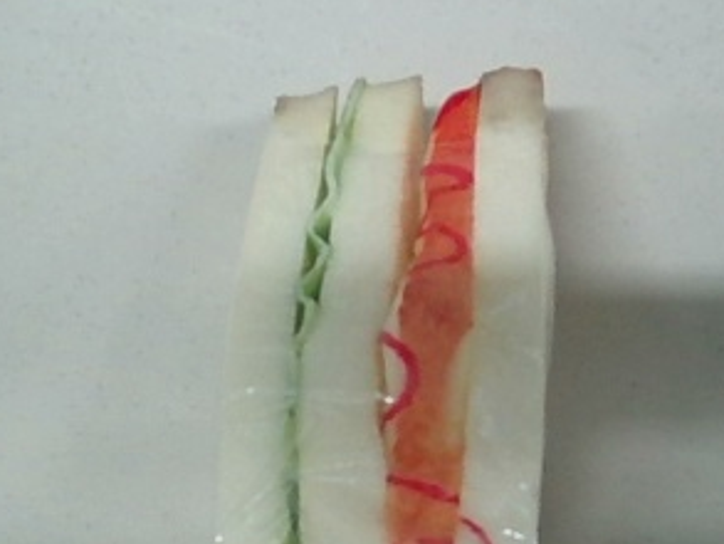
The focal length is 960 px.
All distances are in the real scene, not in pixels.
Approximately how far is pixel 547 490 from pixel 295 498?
8.6cm

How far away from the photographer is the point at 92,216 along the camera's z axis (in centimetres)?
21.8

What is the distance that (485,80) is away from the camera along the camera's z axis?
0.557 ft

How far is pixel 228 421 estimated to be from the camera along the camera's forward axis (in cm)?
14.7

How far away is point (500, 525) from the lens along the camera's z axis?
0.434 feet

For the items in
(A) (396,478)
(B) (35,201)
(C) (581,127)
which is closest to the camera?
(A) (396,478)

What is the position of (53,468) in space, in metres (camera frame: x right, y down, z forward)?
(-0.072, 0.047, 0.229)

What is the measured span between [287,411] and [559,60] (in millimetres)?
97

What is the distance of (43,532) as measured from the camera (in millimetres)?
232

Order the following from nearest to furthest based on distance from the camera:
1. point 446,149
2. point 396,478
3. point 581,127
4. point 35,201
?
point 396,478
point 446,149
point 581,127
point 35,201

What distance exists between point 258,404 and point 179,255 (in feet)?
0.255

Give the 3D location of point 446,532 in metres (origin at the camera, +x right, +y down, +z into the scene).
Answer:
(0.012, 0.037, 0.132)

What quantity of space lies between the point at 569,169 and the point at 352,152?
0.055 m

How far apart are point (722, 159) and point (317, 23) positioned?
0.289 ft

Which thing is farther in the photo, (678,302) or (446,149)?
(678,302)

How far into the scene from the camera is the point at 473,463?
0.447 feet

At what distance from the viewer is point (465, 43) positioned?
0.653 ft

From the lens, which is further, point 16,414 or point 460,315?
point 16,414

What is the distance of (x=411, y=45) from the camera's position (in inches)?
7.91

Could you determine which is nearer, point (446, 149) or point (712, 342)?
point (446, 149)

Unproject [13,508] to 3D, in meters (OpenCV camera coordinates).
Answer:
(-0.083, 0.057, 0.232)

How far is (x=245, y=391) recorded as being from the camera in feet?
0.484
